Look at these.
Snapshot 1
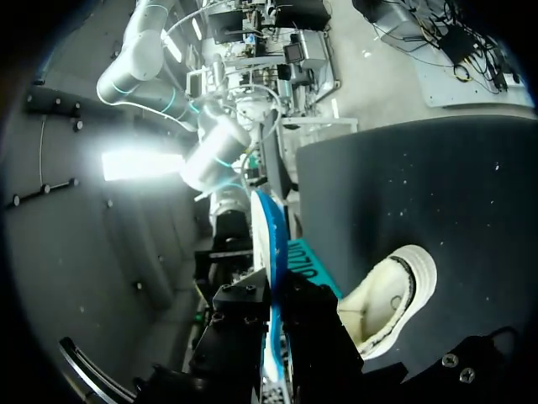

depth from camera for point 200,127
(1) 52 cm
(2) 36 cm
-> 2
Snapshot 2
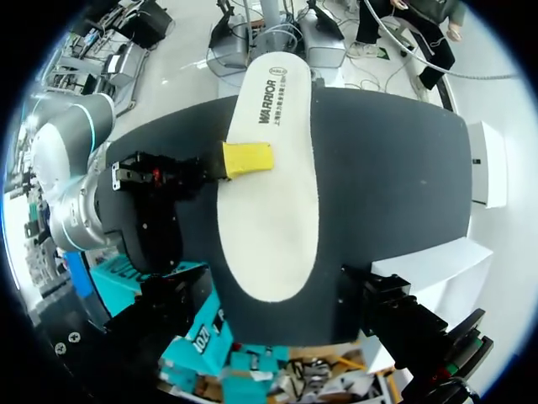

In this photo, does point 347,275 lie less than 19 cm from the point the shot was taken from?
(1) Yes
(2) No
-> 1
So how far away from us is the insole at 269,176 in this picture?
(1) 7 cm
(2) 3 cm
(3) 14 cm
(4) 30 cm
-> 3
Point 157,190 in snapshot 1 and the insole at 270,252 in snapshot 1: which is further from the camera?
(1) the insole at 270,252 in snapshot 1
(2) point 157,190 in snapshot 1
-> 2
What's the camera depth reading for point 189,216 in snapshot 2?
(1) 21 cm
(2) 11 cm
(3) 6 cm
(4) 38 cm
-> 4
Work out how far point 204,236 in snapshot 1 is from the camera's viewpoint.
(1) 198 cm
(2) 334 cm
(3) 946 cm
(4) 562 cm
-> 4
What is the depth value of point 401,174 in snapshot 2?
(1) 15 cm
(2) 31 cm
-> 2
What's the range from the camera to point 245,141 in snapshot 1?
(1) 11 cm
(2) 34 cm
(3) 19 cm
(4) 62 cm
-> 2
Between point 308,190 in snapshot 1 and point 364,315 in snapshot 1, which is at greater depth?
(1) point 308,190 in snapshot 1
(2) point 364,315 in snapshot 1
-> 1
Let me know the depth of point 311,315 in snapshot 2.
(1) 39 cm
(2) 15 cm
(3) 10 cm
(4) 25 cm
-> 1
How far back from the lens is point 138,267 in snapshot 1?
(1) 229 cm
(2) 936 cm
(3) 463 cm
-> 1
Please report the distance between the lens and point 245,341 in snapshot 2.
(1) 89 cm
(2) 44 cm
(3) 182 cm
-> 2
